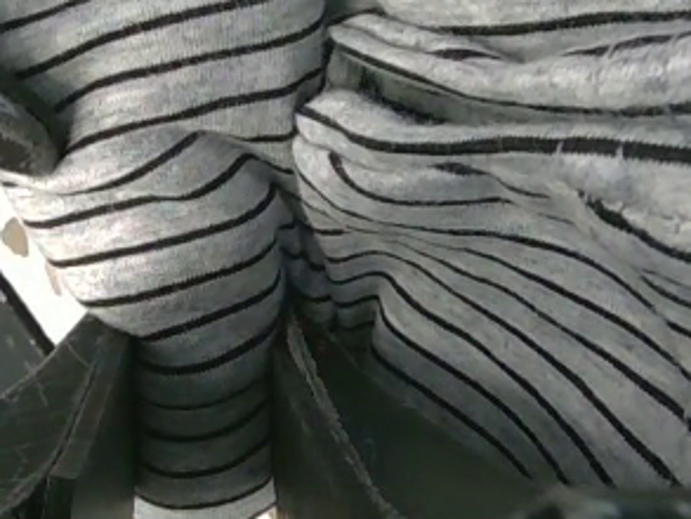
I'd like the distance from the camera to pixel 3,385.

It's 0.298 meters away.

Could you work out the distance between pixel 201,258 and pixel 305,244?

Approximately 0.017 meters.

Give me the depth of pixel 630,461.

0.101 meters, roughly.

